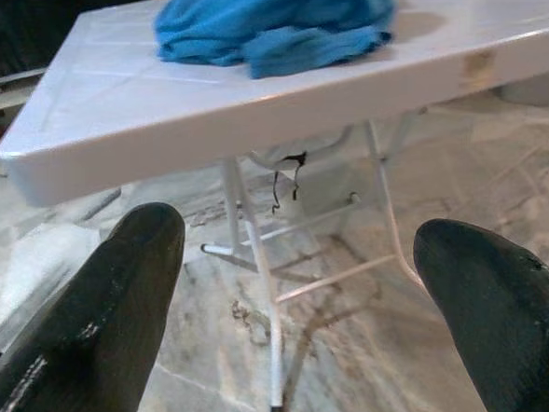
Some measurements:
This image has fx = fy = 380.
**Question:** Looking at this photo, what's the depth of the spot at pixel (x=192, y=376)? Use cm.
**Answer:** 85.5

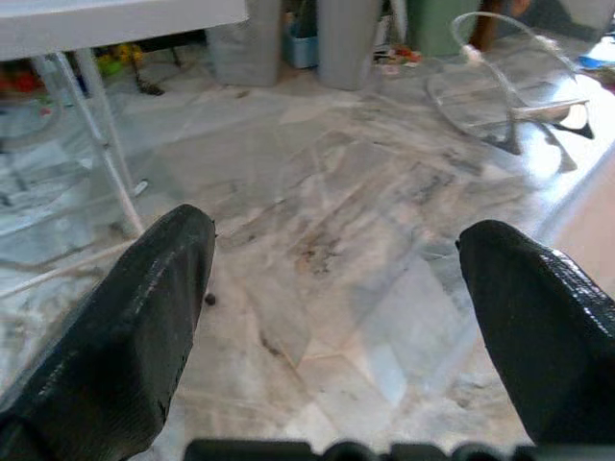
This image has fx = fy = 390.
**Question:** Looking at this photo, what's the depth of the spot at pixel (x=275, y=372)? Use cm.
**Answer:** 86.1

